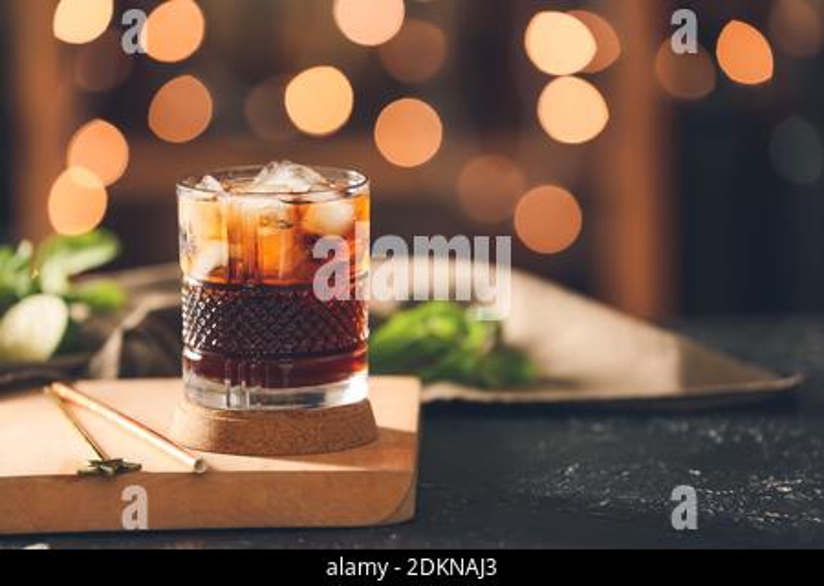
Prompt: Say the depth of the metal straw at (129, 425). A rough figure will do.
Response: 105 cm

Prompt: how far away is the faceted glass base from the camera in this shot
A rough figure will do.
Response: 103 cm

Prompt: Estimate depth: the cork coaster. A rough figure will do.
Response: 102 cm

Prompt: Estimate the camera's range to pixel (744, 401). A rough figure will do.
Response: 118 cm

Prompt: Looking at this photo, what's the depth of the ice cube at (286, 178)? A rough figure will do.
Response: 104 cm

Prompt: Estimate depth: pixel (323, 475). A rough figure will do.
Response: 98 cm

